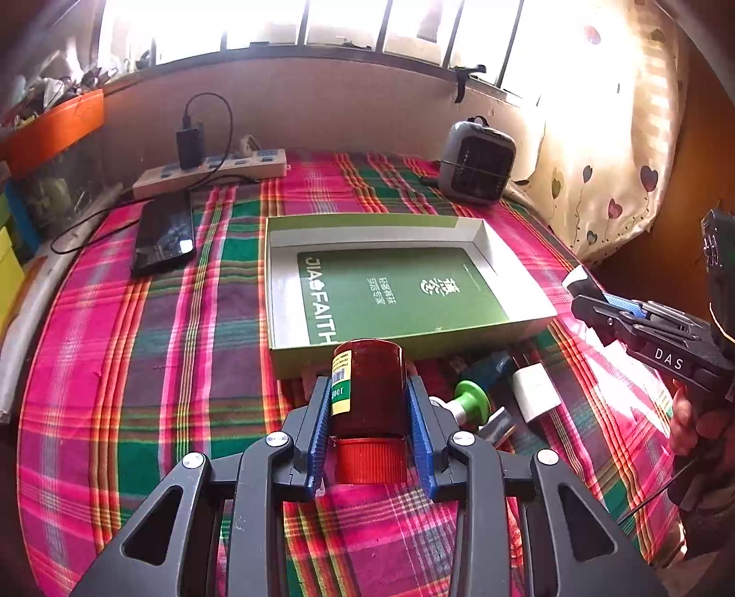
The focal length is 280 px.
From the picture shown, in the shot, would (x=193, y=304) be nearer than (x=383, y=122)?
Yes

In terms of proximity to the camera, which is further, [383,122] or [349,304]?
[383,122]

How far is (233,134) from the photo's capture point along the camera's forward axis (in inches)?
15.53

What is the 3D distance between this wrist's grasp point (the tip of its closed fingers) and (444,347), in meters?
0.087

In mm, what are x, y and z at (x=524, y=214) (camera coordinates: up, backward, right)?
(186, -457, 300)

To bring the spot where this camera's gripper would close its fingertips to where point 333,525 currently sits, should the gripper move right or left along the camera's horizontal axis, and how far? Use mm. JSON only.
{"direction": "left", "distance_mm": 18}

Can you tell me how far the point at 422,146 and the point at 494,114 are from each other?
19.6 cm

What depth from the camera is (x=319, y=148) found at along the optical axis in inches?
18.47

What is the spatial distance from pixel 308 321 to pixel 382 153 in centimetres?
44.9

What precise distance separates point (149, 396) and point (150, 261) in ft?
0.463

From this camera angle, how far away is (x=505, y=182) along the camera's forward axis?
0.386m

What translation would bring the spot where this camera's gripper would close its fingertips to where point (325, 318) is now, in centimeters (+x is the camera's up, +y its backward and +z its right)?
(3.0, -8.2, -3.1)

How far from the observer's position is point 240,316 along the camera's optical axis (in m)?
0.206

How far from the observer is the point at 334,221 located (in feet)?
0.851

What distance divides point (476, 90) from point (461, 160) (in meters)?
0.259

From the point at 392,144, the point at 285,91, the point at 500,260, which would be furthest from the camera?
the point at 392,144

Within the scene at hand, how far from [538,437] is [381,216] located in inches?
9.58

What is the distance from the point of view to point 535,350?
0.231m

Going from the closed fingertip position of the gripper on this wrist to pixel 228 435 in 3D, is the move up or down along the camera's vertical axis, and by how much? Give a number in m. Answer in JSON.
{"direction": "down", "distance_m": 0.040}

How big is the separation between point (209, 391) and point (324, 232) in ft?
0.580

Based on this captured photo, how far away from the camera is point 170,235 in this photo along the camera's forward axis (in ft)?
0.797

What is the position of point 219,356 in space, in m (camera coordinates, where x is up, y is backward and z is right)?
(-0.031, -0.179, -0.104)

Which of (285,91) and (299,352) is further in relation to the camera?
(285,91)

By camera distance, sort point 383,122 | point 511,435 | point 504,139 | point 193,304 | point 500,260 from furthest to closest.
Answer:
point 383,122 → point 504,139 → point 500,260 → point 193,304 → point 511,435

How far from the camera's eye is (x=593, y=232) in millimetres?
475

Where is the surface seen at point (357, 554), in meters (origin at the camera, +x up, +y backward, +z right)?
(-0.132, -0.113, -0.005)

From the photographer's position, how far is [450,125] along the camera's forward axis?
18.90 inches
